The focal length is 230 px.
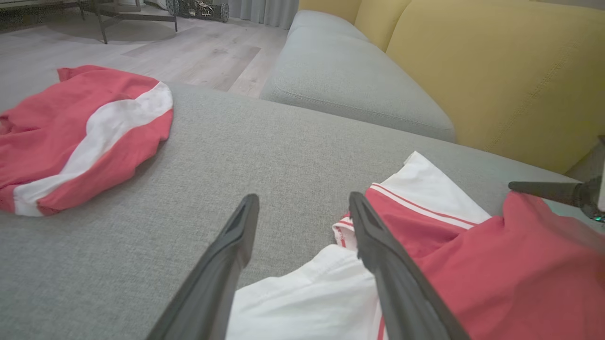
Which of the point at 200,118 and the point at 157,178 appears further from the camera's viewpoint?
the point at 200,118

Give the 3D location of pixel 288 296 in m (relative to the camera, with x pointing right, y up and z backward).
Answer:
(-0.010, -0.083, -0.163)

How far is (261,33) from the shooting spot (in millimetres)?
2636

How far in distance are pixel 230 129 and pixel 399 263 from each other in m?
0.283

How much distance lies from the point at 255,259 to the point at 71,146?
0.189 meters

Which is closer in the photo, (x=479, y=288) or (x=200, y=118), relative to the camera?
(x=479, y=288)

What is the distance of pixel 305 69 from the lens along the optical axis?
25.76 inches

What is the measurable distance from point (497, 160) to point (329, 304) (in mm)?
454

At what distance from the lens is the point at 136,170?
0.219 meters

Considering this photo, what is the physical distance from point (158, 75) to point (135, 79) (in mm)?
1197

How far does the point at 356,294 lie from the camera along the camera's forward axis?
161mm

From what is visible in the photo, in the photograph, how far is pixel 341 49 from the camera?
3.011ft

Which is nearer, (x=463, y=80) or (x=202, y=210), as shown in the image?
(x=202, y=210)

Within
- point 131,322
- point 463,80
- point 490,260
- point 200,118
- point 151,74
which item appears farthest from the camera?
point 151,74

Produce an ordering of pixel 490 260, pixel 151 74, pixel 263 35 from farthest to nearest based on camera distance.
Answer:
pixel 263 35 > pixel 151 74 > pixel 490 260

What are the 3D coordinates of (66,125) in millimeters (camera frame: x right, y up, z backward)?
(-215, 50, -201)

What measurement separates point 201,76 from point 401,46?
1136mm

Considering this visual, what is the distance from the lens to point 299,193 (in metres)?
0.236

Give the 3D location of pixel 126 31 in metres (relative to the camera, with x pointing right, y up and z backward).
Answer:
(-1.352, 1.145, -1.706)

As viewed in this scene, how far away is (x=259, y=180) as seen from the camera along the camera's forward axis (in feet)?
0.787

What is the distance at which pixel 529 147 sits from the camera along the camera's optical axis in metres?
0.572

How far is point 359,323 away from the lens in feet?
0.502

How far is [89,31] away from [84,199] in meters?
2.240
